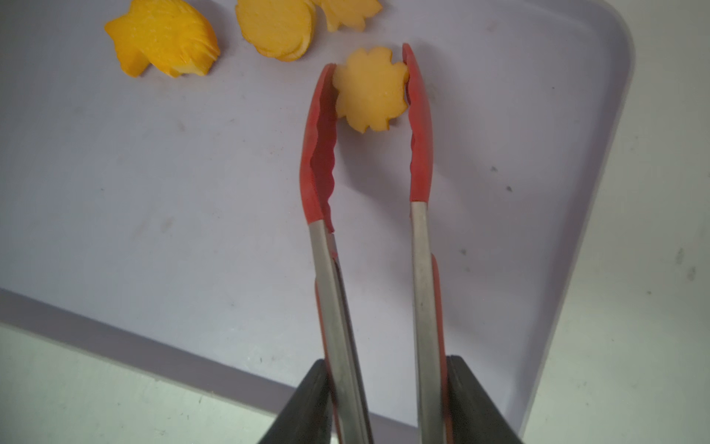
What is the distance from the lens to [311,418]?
0.219 ft

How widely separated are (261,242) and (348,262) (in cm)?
5.4

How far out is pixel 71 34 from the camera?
0.15 metres

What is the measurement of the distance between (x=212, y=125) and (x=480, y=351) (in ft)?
0.67

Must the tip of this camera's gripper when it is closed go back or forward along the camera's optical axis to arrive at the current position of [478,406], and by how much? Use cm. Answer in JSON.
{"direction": "back", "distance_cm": 2.8}

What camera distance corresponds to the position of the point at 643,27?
5.80 inches

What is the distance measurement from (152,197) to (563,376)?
0.877 feet

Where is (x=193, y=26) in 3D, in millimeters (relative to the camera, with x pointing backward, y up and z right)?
(-135, 103, -95)

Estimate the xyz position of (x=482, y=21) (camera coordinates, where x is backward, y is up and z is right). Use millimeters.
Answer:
(-146, 114, 67)

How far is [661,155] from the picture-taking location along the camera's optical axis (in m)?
0.15

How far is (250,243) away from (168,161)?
0.07m

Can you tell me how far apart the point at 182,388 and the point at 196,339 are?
1.19 inches

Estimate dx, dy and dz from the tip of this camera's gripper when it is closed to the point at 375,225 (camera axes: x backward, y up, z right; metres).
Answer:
(-0.054, 0.053, 0.000)

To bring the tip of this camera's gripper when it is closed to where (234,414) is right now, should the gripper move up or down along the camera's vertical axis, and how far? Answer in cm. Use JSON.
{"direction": "down", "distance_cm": 5.4}

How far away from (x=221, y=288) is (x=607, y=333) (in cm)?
23.4

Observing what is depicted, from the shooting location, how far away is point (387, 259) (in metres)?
0.15

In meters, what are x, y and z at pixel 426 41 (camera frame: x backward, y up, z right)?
(-0.147, 0.104, 0.035)

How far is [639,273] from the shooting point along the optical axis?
0.495ft

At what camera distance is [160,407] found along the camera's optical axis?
151 millimetres

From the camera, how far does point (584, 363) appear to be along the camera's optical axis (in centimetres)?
15.1

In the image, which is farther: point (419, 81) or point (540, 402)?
point (540, 402)

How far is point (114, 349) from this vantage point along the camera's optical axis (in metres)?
0.15

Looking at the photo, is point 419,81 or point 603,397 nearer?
point 419,81

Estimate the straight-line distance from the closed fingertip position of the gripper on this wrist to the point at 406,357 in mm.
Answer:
62
